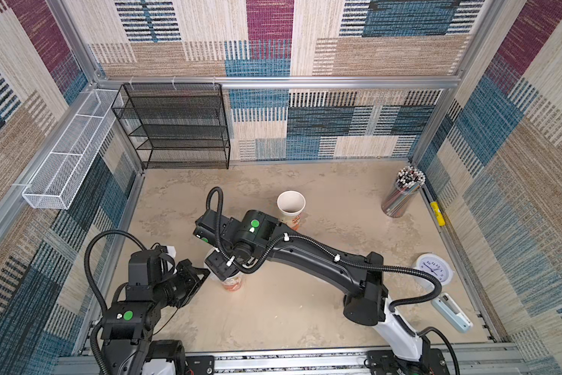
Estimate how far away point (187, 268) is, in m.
0.650
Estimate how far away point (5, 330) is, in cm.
62.3
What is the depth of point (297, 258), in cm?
50.1
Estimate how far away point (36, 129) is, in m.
0.722
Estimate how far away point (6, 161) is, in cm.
63.3
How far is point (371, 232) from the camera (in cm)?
101.5
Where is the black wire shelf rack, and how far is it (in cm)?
(170, 125), 112.5 cm
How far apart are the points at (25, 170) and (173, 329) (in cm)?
55.5
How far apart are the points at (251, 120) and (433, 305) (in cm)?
86.6
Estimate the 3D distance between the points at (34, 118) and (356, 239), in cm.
99.6
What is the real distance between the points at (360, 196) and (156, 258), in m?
0.802
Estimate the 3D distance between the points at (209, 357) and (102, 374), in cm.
37.1
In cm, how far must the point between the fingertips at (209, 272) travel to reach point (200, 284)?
8.0
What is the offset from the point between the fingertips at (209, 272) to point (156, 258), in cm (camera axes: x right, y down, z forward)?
-7.0, -7.5, -17.0
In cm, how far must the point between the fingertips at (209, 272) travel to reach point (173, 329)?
23.3
